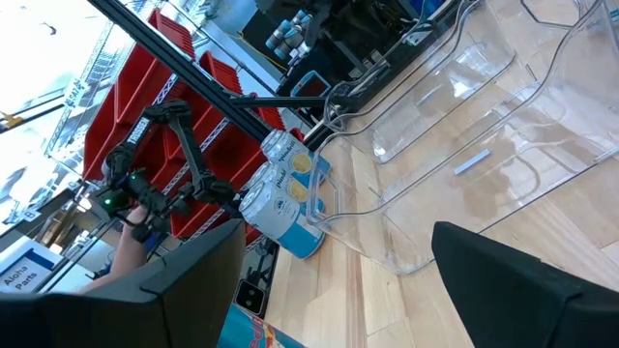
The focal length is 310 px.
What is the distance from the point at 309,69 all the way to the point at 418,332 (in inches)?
131.49

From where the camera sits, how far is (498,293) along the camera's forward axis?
0.074m

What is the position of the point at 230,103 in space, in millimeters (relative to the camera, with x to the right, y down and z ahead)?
(-197, -177, 774)

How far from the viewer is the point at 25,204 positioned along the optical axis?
349.4 cm

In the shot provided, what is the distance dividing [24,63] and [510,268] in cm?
462.5

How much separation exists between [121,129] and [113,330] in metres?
2.108

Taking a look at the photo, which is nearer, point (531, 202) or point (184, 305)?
point (184, 305)

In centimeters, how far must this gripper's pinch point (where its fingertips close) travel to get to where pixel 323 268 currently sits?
32.1

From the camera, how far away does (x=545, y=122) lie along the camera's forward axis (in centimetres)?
28.4

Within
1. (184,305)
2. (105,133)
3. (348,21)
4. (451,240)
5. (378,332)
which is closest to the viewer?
(184,305)

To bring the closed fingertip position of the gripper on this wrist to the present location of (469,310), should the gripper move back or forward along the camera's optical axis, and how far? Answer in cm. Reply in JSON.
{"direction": "back", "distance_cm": 2.3}

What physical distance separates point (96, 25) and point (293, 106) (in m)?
3.954

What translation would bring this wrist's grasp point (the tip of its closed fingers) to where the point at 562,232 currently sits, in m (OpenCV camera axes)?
(0.162, 0.021, 0.103)

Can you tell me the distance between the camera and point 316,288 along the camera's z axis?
0.395 meters

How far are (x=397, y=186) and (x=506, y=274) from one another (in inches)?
13.33

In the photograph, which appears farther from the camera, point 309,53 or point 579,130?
point 309,53

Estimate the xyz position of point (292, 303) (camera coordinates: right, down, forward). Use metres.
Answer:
(-0.024, 0.170, 0.417)

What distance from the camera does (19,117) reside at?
3391mm

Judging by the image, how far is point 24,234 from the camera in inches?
131.18

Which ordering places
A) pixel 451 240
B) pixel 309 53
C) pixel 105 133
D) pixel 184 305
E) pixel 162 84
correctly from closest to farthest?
pixel 184 305 → pixel 451 240 → pixel 162 84 → pixel 105 133 → pixel 309 53

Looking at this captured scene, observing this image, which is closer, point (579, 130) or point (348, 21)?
point (579, 130)

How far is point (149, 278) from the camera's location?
64mm

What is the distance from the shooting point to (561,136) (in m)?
0.262

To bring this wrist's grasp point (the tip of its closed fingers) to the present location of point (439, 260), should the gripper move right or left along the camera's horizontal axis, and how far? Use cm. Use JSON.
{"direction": "right", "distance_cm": 3.1}

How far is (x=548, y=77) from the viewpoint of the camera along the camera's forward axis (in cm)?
31.5

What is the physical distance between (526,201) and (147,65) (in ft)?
7.429

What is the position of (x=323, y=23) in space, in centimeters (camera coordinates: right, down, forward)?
(2.1, -24.8, 50.9)
